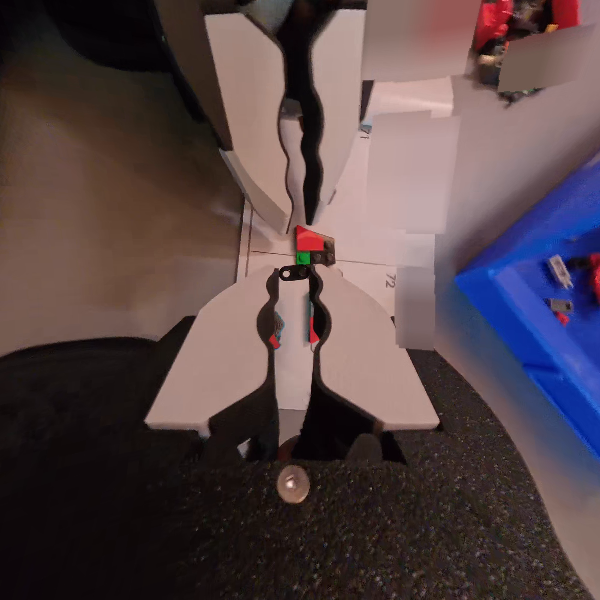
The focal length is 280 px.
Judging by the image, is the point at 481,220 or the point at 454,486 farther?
the point at 481,220

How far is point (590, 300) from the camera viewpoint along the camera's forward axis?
0.196m

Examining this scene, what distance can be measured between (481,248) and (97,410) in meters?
0.221

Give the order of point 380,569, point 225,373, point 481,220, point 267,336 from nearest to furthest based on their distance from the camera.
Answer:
point 380,569, point 225,373, point 267,336, point 481,220

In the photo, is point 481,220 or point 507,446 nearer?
point 507,446

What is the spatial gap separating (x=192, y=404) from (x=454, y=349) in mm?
173

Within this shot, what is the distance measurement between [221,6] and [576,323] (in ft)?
0.856

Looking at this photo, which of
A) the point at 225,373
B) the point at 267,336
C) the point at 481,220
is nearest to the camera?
the point at 225,373

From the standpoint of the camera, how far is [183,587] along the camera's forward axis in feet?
0.135

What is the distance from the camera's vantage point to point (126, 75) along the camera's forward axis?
0.171 meters

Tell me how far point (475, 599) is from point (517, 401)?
7.56 inches

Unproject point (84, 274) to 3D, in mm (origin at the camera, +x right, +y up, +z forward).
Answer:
(-125, 15, 163)

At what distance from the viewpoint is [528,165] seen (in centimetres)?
20.0

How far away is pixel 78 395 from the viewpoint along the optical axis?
5.66 inches

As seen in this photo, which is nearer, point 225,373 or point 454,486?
point 454,486

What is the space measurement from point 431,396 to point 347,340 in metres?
0.026

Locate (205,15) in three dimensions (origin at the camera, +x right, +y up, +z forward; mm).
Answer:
(-30, 92, 86)

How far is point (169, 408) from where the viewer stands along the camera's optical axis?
67mm

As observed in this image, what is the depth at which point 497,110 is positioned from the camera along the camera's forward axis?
0.656ft

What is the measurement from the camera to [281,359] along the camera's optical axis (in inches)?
6.83

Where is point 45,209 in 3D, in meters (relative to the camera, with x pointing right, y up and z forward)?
(-0.148, 0.053, 0.162)

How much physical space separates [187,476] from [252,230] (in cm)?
14.4

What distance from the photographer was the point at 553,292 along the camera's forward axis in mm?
194
